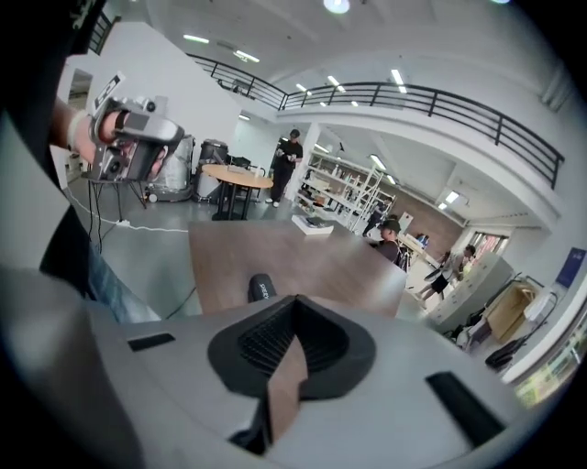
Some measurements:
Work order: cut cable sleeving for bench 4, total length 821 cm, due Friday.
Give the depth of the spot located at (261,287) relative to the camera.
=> 0.4 metres.
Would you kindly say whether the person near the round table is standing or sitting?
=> The person near the round table is standing.
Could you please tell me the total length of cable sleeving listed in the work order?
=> The work order lists a total length of 821 cm.
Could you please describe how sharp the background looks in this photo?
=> Somewhat soft and blurry.
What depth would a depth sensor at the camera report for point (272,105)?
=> 4.8 metres.
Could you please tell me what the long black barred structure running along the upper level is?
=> It is a railing along the upper-level balcony.
